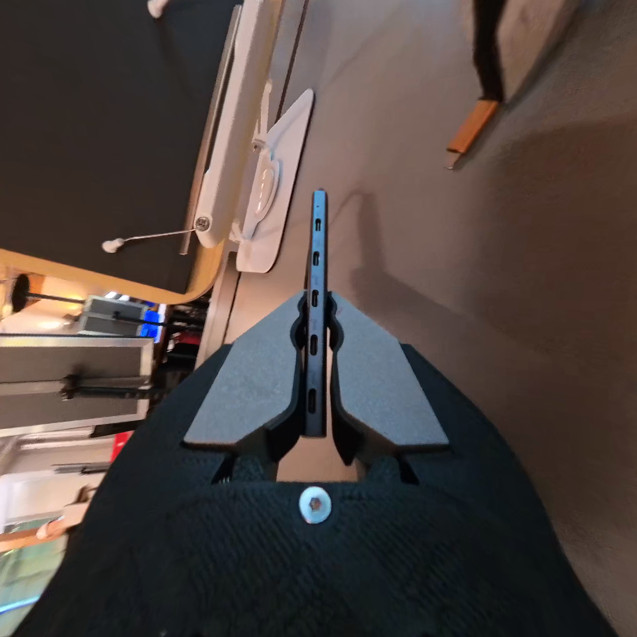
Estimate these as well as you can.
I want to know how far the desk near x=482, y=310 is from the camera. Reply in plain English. Depth: 0.12 m.
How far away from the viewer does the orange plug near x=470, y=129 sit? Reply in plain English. Depth: 0.12 m.
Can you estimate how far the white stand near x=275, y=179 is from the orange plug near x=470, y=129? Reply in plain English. Somewhere around 0.28 m.
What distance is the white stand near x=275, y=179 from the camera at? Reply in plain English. Somewhere near 0.35 m.
